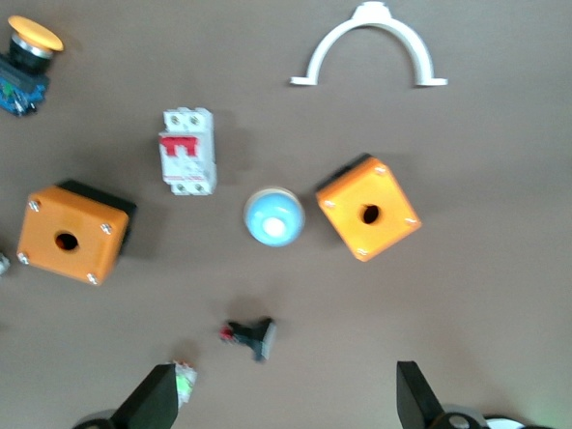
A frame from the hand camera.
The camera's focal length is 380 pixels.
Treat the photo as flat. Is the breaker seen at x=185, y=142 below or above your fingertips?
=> above
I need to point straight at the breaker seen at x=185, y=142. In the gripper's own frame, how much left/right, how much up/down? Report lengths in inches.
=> left: 3.8 inches; up: 4.7 inches
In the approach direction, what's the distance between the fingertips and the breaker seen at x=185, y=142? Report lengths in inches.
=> about 7.1 inches
